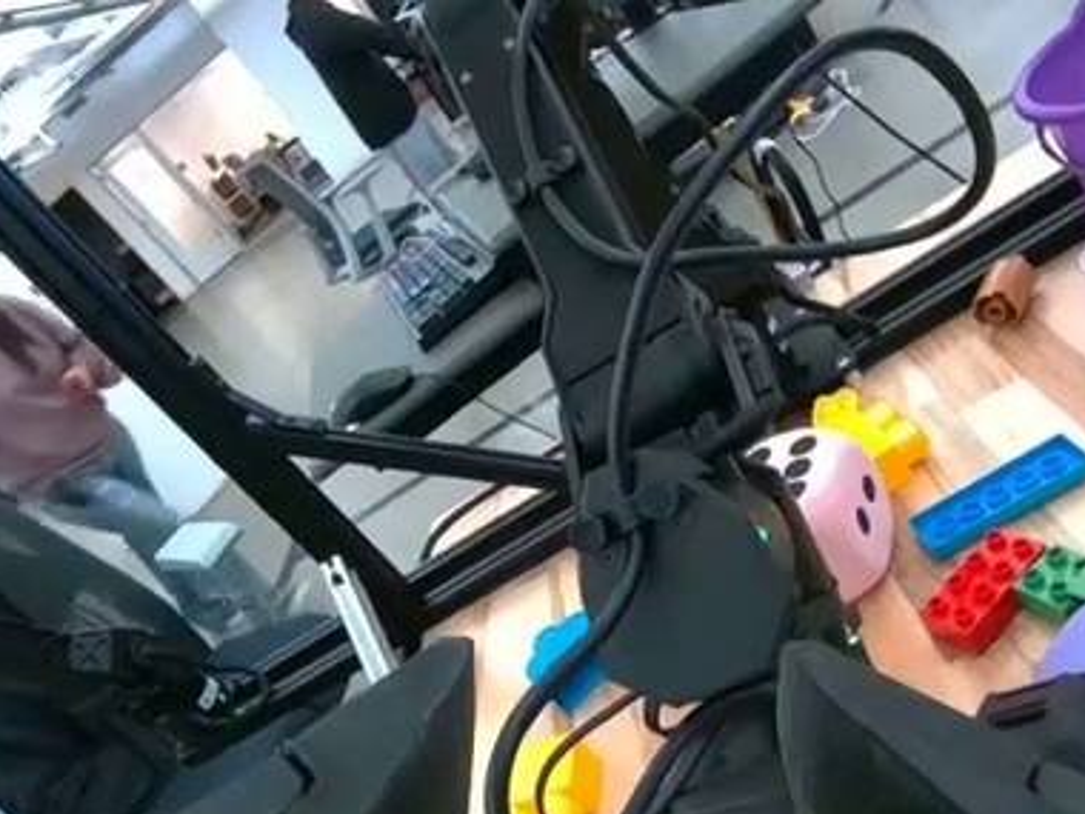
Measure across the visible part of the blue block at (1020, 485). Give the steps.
Real span ≈ 9.7 cm
Endpoints: (921, 541), (1083, 451)
Apparent span = sqrt((1083 - 921)^2 + (541 - 451)^2) = 185 px
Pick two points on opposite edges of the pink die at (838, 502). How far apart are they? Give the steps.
Real span ≈ 9.5 cm
Endpoints: (792, 432), (884, 570)
Apparent span = sqrt((884 - 792)^2 + (570 - 432)^2) = 166 px
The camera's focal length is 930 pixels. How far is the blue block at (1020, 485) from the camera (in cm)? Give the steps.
Depth = focal length * real span / apparent span = 930 * 9.7 / 185 = 48.8 cm
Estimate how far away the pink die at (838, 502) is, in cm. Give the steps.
Depth = focal length * real span / apparent span = 930 * 9.5 / 166 = 53.2 cm
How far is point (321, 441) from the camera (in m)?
0.71
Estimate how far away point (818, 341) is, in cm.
70.0
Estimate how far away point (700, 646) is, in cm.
28.9
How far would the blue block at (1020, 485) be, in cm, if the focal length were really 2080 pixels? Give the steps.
Depth = focal length * real span / apparent span = 2080 * 9.7 / 185 = 109.1 cm
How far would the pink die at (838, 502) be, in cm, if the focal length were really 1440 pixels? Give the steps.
Depth = focal length * real span / apparent span = 1440 * 9.5 / 166 = 82.4 cm
